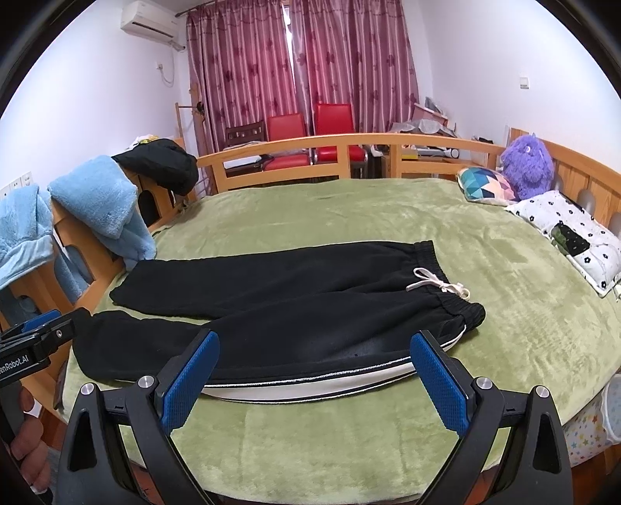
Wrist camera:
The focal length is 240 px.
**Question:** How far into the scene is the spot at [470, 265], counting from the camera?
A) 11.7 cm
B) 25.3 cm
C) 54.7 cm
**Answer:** C)

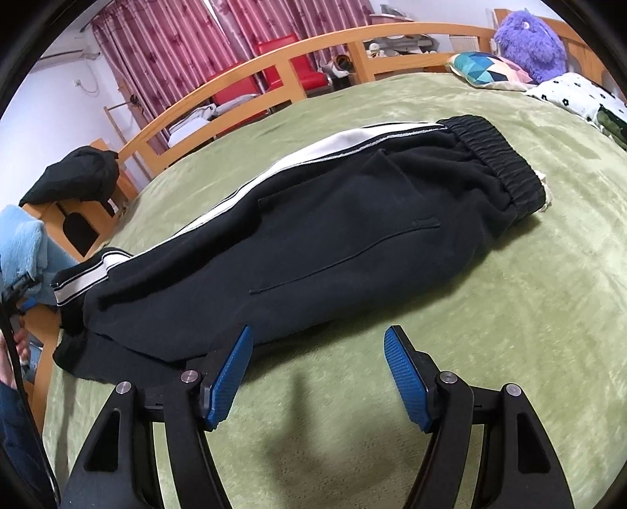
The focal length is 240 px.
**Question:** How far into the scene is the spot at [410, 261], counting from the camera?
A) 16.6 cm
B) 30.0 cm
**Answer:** A)

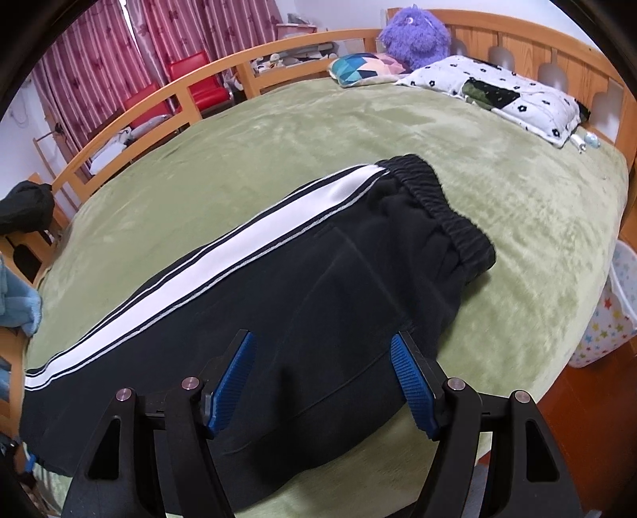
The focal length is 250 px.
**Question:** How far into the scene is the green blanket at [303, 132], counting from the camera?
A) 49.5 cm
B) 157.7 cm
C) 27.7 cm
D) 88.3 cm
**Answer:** A)

